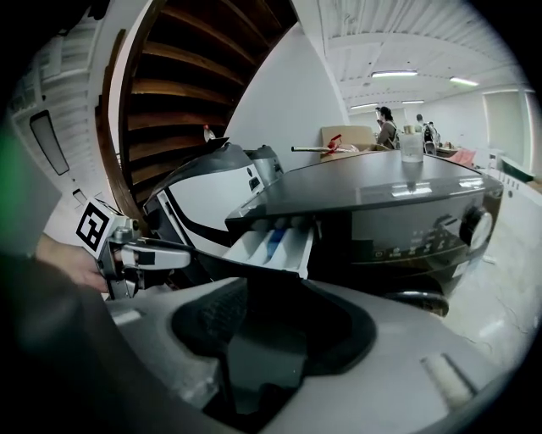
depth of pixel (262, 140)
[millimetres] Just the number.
1486
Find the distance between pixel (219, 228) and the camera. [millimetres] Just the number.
527
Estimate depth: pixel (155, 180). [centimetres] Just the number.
122.8
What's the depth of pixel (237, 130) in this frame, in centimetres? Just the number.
149.1
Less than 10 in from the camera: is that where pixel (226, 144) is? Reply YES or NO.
NO
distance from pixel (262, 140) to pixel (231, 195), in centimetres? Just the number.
131.5
